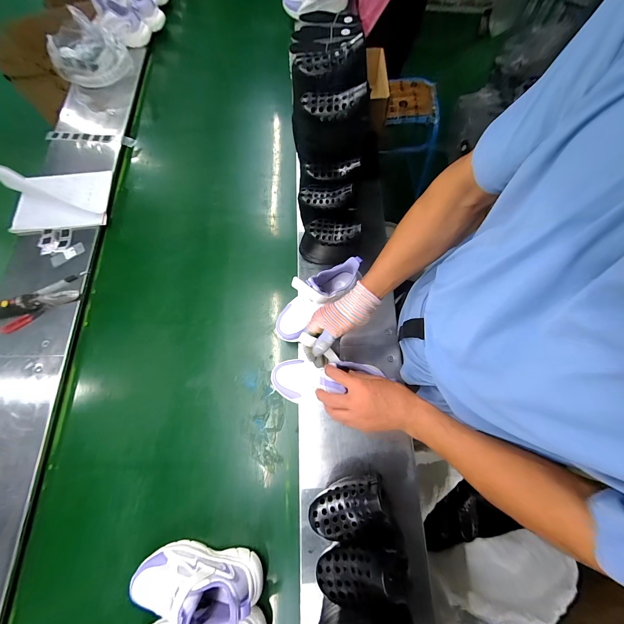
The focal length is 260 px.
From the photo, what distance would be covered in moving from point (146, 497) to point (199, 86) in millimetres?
1476

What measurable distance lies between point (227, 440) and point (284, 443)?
133mm

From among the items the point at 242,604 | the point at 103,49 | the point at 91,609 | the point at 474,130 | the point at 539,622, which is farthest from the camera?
the point at 474,130

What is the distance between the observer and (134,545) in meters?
0.537

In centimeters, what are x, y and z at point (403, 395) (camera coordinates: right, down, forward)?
(14.1, 12.8, 40.3)

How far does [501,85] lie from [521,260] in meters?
2.001

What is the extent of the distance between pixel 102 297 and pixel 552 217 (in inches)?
36.02

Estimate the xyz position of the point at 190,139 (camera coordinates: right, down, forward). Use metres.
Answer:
(-0.411, -0.580, 0.886)

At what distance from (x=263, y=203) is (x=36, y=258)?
0.662 m

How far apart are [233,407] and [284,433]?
13.7 centimetres

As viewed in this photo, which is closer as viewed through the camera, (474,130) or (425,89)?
(425,89)

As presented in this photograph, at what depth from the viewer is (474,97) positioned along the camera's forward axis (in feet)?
5.108

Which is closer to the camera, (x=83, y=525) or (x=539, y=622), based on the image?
(x=83, y=525)

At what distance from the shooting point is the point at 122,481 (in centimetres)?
57.5

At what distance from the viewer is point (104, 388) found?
62.3 cm

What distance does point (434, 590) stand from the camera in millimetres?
792

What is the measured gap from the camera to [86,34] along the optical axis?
85.2 cm

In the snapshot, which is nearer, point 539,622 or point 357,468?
point 357,468

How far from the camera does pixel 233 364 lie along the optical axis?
0.649 metres

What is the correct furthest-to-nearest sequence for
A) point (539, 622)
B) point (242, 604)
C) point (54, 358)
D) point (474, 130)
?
1. point (474, 130)
2. point (539, 622)
3. point (54, 358)
4. point (242, 604)

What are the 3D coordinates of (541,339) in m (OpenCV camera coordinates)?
(0.191, 0.023, 0.219)

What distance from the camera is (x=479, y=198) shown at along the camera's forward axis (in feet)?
1.148

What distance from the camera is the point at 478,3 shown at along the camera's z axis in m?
1.761
